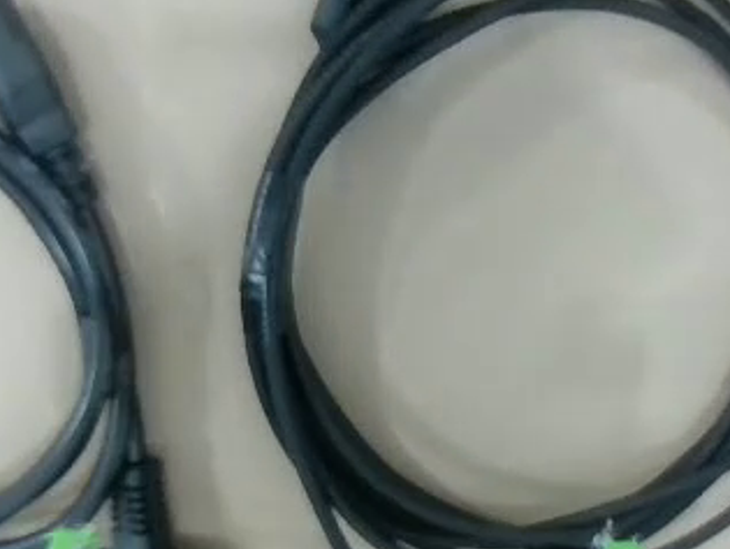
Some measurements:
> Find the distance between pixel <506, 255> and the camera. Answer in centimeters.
20.8 cm
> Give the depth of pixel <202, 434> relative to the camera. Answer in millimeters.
221 mm
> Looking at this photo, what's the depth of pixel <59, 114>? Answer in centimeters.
19.2 cm
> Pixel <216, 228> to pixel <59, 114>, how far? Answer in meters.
0.049 m
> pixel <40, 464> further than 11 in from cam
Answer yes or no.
no
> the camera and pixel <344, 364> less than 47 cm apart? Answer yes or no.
yes
